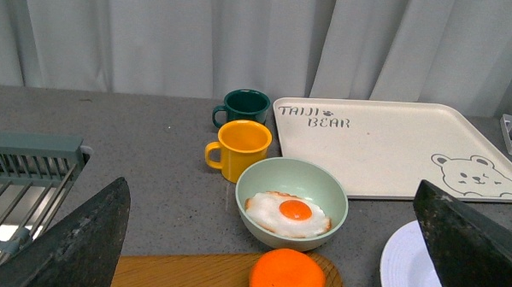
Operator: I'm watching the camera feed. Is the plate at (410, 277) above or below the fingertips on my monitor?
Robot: Below
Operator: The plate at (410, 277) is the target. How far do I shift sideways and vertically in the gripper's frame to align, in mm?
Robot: 175 millimetres right / 253 millimetres down
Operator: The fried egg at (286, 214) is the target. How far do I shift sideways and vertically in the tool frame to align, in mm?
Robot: 50 millimetres right / 237 millimetres down
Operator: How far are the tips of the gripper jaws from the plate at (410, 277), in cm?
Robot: About 34.5 centimetres
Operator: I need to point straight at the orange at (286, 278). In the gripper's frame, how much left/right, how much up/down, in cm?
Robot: 3.4 centimetres right / 20.3 centimetres down
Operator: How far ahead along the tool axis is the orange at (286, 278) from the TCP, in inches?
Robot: About 4.6 inches
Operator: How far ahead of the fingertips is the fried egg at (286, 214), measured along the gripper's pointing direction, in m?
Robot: About 0.232 metres
